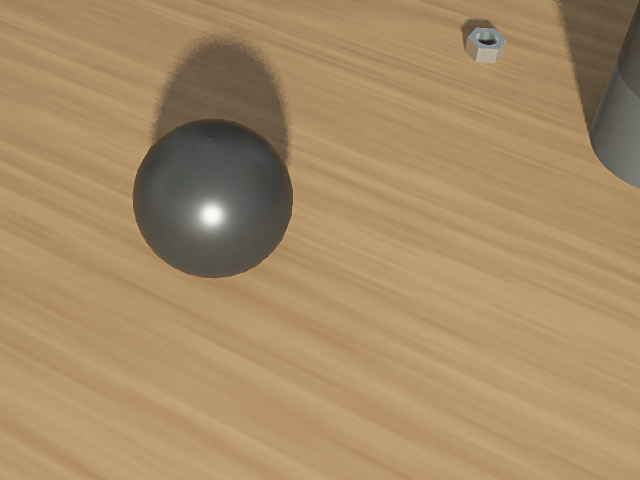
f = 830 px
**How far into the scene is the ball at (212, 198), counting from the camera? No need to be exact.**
270mm.

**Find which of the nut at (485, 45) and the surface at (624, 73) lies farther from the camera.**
The nut at (485, 45).

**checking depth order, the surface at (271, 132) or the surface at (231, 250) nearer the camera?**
The surface at (231, 250).

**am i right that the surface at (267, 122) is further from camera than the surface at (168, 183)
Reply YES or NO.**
YES.

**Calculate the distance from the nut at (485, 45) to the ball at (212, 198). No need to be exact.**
185mm.

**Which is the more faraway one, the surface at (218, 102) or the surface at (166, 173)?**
The surface at (218, 102).

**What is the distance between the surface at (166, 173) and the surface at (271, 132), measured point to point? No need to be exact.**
97mm.

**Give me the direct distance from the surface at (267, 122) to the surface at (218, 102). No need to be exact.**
26mm.

